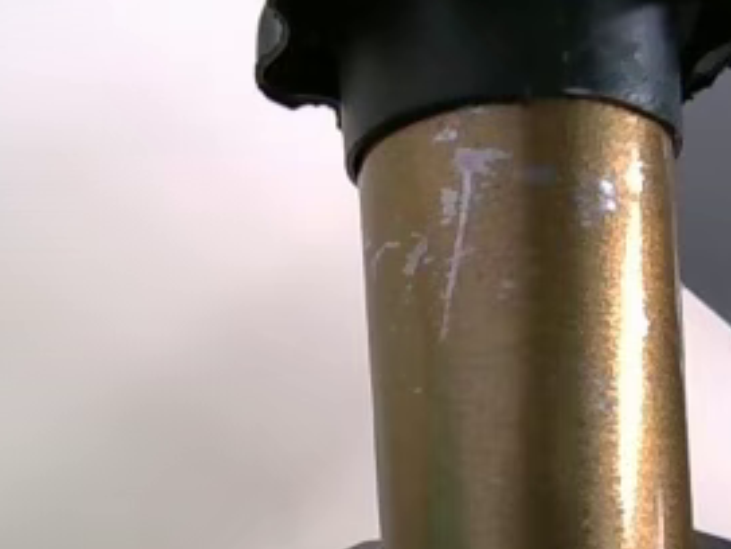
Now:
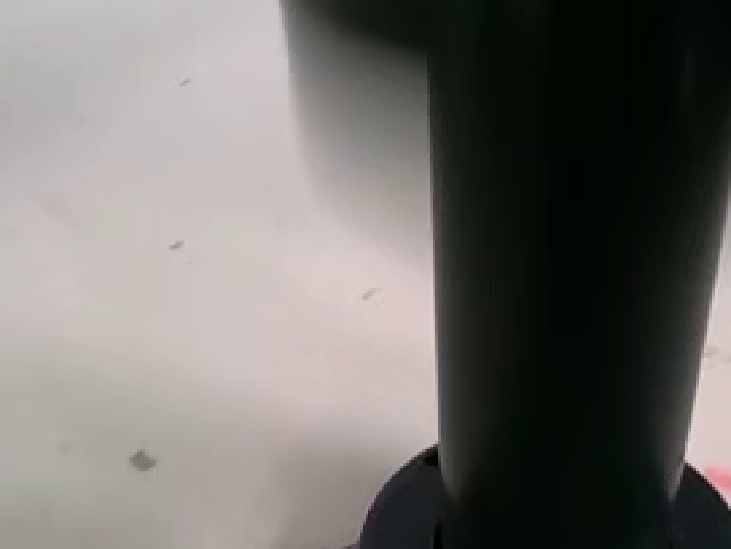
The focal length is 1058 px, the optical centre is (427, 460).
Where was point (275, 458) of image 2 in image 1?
out of view
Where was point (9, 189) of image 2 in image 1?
out of view
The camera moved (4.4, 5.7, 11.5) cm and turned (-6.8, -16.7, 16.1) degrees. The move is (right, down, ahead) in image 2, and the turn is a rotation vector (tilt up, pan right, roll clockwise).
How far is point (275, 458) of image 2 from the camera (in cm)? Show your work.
Same point in image 1: out of view, so can't triangulate
Estimated depth ≈ 12.2 cm
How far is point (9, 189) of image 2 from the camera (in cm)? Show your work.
Same point in image 1: out of view, so can't triangulate
Estimated depth ≈ 16.5 cm
